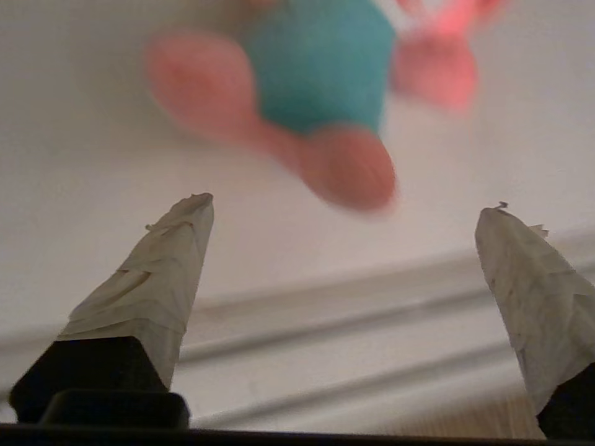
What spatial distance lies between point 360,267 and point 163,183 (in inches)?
5.74

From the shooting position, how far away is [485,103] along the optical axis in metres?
0.319

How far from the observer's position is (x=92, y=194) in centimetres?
25.3

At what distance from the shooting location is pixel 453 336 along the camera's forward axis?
300 mm

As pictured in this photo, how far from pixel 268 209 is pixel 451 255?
144 millimetres

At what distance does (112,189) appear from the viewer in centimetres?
25.5

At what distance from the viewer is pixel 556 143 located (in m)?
0.330

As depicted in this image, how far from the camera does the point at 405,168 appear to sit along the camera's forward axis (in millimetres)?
299

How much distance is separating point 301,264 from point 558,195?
225 mm

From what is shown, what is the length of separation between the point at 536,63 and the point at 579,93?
49mm

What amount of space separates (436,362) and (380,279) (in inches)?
3.06

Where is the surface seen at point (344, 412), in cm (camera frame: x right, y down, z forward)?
(3.3, 13.3, 27.8)

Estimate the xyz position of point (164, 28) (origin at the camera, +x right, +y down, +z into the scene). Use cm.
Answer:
(-8.9, -13.0, 27.1)

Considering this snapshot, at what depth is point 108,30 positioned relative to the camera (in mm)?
264

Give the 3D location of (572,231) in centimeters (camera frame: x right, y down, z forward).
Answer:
(23.1, 0.8, 32.8)

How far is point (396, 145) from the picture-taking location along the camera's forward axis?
0.983 feet

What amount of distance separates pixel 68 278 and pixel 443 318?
257 mm

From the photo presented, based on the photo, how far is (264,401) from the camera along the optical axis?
269 millimetres
